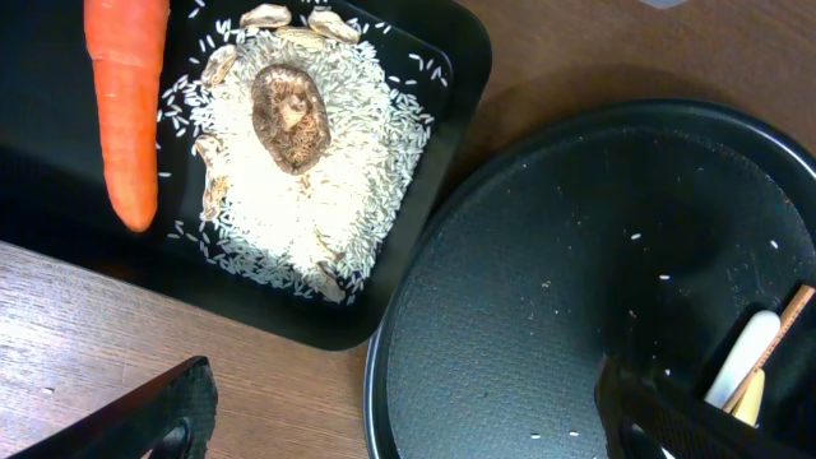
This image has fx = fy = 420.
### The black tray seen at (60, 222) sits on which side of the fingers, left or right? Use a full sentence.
The lateral correction needed for the black tray seen at (60, 222) is to the left.

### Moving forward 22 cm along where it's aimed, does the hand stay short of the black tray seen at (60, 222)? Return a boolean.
False

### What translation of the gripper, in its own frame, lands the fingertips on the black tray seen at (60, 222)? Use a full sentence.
In the gripper's own frame, the offset from the fingertips to the black tray seen at (60, 222) is 18.7 cm left, 2.1 cm down and 12.9 cm forward.

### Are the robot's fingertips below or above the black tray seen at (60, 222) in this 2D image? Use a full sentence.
The robot's fingertips appear below the black tray seen at (60, 222) in the 2D image.

